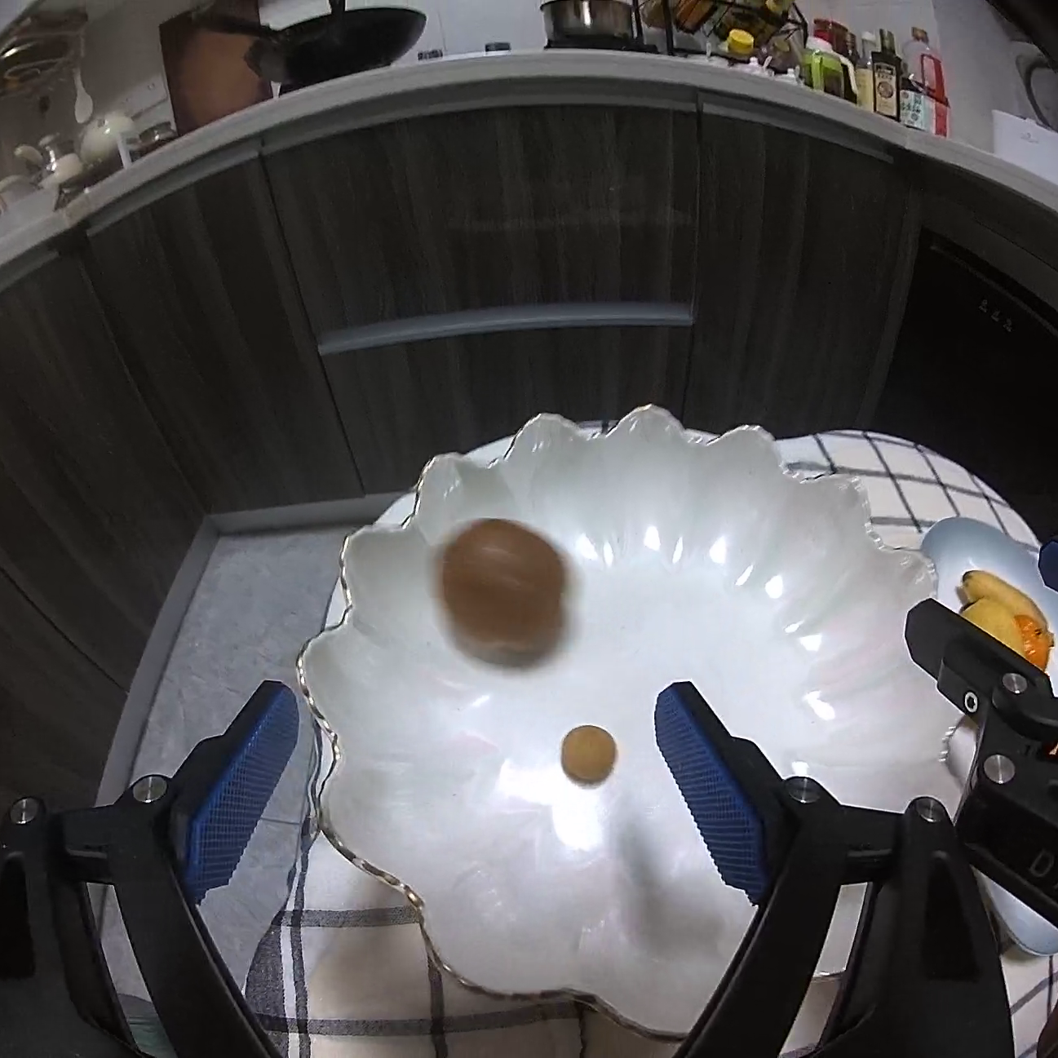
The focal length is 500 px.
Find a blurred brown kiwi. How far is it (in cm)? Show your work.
Position in the image: (503, 602)
Edges: (497, 663), (504, 520)
Apparent size = √((504 − 497)² + (663 − 520)²) = 143 px
Actual size ≈ 7.1 cm
Depth = focal length × actual size / apparent size = 500 × 7.1 / 143 = 24.8 cm
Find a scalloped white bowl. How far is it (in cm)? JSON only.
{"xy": [728, 520], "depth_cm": 26.4}
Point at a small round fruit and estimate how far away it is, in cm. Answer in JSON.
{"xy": [590, 753], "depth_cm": 18.8}
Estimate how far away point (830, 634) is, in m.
0.213
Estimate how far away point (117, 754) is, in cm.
64.9
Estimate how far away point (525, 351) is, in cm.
73.3
